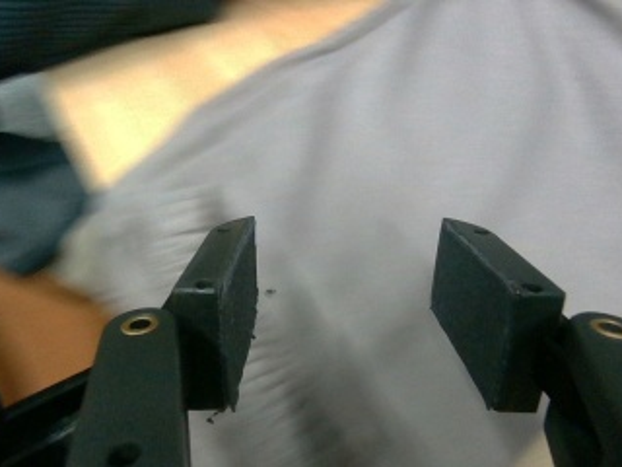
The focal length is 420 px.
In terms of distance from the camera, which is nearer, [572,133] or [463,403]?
[463,403]

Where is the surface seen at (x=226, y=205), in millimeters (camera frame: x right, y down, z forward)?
(-36, -12, 178)

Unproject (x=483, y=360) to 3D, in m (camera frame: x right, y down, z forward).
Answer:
(0.033, 0.024, 0.081)

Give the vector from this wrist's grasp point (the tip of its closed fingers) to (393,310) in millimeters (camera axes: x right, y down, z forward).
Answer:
(23, 20, 43)

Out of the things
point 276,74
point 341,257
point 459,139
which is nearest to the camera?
point 341,257

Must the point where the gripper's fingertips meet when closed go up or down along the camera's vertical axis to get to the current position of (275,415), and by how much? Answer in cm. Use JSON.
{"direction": "down", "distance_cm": 5.1}

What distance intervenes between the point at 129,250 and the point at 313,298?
7.7 cm

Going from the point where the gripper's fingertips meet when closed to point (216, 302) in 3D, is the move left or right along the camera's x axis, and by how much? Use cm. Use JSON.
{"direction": "left", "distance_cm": 2.3}

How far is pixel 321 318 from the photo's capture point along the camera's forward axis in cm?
15.5

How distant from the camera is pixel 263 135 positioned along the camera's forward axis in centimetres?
20.0

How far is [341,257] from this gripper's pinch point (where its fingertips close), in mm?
55

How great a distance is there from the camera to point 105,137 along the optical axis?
199mm

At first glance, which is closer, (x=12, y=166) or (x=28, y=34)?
(x=28, y=34)

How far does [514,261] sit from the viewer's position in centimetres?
8.1

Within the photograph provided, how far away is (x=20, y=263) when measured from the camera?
0.210m

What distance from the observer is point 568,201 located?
0.583 ft

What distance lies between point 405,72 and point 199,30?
12.4 centimetres

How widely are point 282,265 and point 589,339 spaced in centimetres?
11.4

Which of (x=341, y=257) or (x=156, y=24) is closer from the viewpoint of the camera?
(x=341, y=257)

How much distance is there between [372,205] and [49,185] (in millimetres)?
186

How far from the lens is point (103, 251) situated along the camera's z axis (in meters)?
0.169

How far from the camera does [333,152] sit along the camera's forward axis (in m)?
0.194

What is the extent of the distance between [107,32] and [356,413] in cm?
22.8

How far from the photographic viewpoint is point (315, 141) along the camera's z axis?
7.79 inches

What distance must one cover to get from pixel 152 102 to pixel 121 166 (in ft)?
0.143

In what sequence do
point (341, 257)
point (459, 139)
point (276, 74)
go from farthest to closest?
1. point (276, 74)
2. point (459, 139)
3. point (341, 257)

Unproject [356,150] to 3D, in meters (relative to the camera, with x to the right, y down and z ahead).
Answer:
(0.021, -0.038, 0.194)
